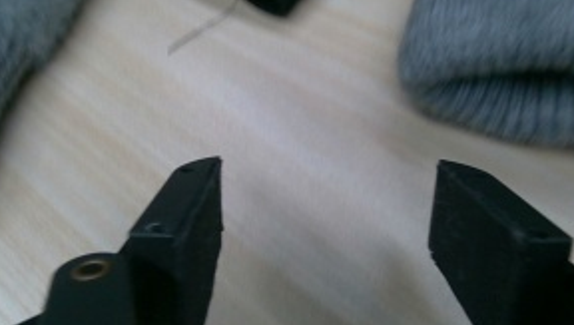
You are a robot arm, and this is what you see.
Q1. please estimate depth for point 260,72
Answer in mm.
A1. 154 millimetres

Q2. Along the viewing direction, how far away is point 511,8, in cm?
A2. 10.9 centimetres

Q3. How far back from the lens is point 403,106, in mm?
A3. 146 millimetres

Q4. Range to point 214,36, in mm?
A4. 162 millimetres

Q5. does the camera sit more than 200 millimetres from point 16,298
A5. nope

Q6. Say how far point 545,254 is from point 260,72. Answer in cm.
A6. 11.1 centimetres

